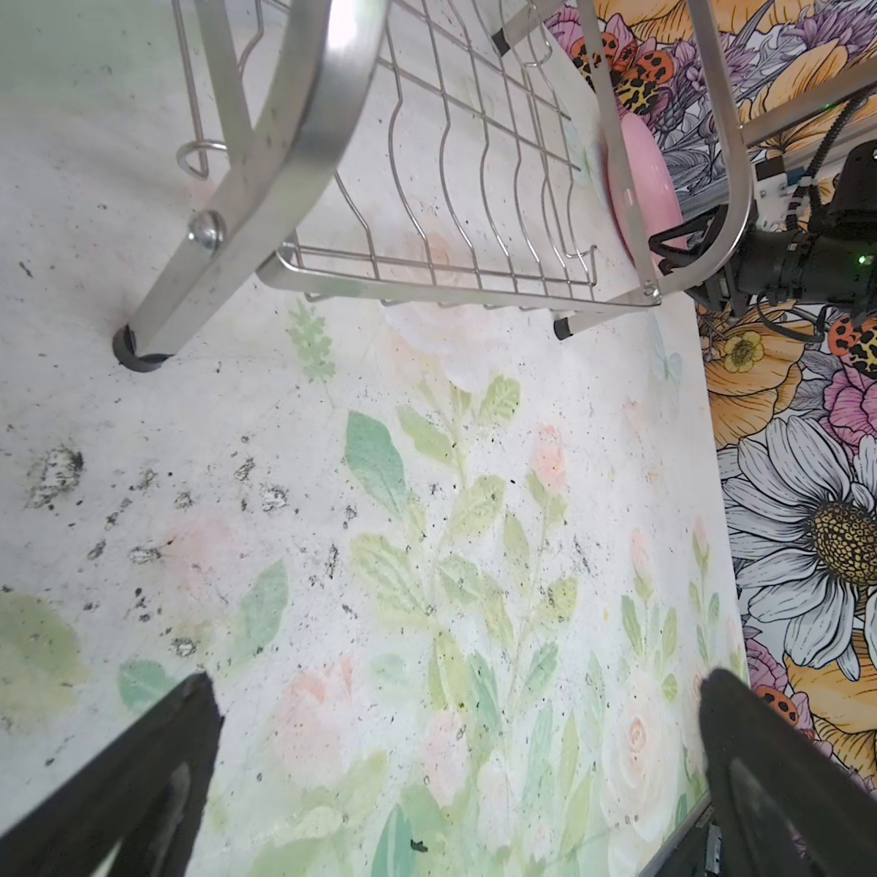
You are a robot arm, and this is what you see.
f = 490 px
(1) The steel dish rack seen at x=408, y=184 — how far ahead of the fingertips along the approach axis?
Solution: 26.2 cm.
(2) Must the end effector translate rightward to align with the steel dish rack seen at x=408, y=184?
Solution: No.
